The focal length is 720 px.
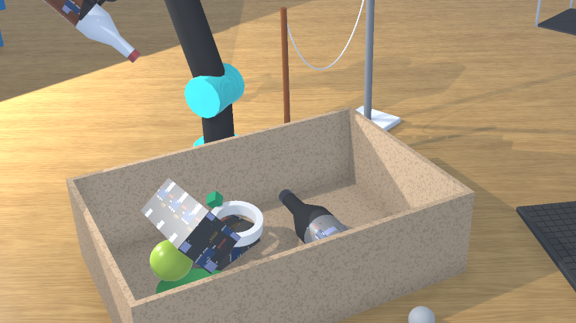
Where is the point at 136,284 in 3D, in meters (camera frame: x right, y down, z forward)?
(-0.271, 0.221, 1.301)

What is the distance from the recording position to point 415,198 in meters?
1.38

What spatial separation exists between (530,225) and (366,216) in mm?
321

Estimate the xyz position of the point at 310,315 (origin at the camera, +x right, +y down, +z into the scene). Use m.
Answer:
(0.036, 0.249, 1.167)

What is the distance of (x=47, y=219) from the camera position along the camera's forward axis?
4.925 ft

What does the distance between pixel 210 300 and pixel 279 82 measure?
1.13m

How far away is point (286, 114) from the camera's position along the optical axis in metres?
1.56

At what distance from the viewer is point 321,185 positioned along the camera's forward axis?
5.188 ft

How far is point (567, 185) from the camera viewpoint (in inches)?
61.23

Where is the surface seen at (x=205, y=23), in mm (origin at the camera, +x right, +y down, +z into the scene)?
(-178, -299, 1569)

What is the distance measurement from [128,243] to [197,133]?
48.1 cm

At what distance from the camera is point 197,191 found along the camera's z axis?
1437mm

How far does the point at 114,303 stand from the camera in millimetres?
1128

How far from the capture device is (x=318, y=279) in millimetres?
1140

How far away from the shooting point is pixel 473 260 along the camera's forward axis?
1.34 metres

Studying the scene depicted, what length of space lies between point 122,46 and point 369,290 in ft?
2.91
